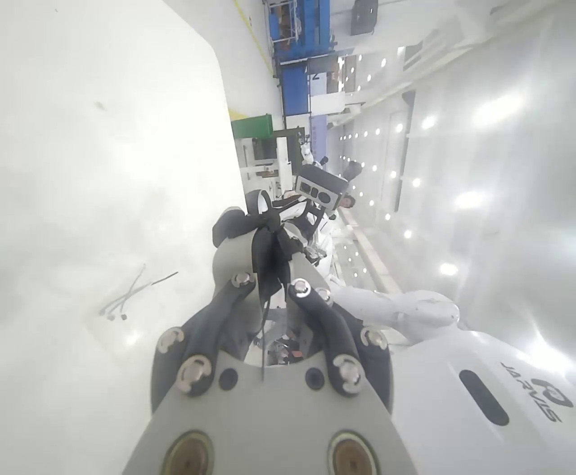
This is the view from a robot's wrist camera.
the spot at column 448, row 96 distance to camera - 13 ft
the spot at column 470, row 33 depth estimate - 10 ft
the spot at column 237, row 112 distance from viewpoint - 9 ft
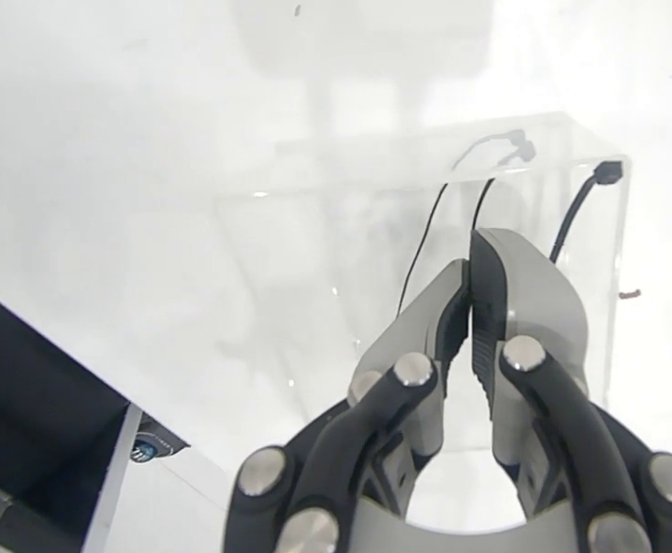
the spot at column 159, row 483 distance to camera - 5 ft
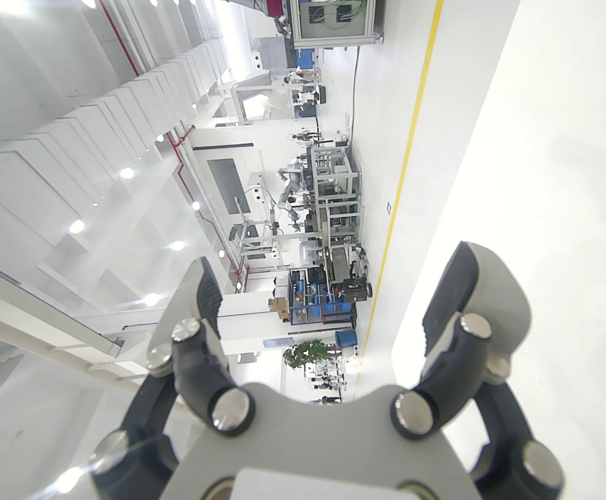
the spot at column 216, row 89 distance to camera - 21 ft
